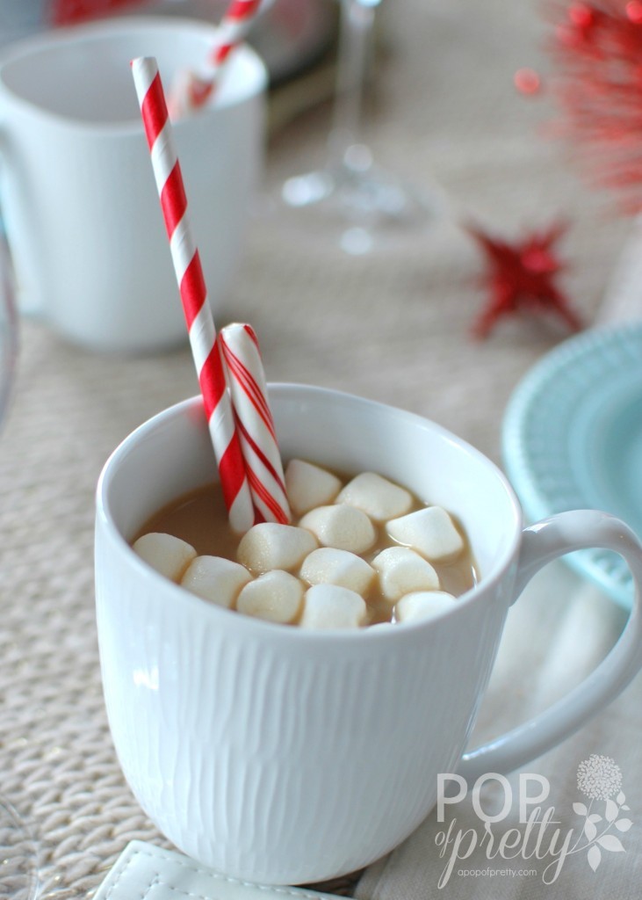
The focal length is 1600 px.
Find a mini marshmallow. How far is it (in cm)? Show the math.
Position in the image: (274, 547)
Edge pixels: (236, 552), (316, 541)
Apparent size = √((316 − 236)² + (552 − 541)²) = 81 px
Real size ≈ 1.8 cm
Distance = focal length × real size ÷ apparent size = 1600 × 1.8 ÷ 81 = 35.6 cm
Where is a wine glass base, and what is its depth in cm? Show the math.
Position in the image: (357, 209)
Edge pixels: (279, 198), (432, 218)
Apparent size = √((432 − 279)² + (218 − 198)²) = 154 px
Real size ≈ 6.5 cm
Distance = focal length × real size ÷ apparent size = 1600 × 6.5 ÷ 154 = 67.5 cm
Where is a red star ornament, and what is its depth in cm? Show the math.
Position in the image: (522, 277)
Edge pixels: (521, 240), (524, 306)
Apparent size = √((524 − 521)² + (306 − 240)²) = 66 px
Real size ≈ 2.4 cm
Distance = focal length × real size ÷ apparent size = 1600 × 2.4 ÷ 66 = 58.2 cm
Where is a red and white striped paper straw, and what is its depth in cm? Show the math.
Position in the image: (192, 294)
Edge pixels: (142, 57), (242, 528)
Apparent size = √((242 − 142)² + (528 − 57)²) = 481 px
Real size ≈ 11.1 cm
Distance = focal length × real size ÷ apparent size = 1600 × 11.1 ÷ 481 = 36.9 cm
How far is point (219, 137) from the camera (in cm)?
52.1
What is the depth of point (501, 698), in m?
0.427
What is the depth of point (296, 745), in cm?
33.0
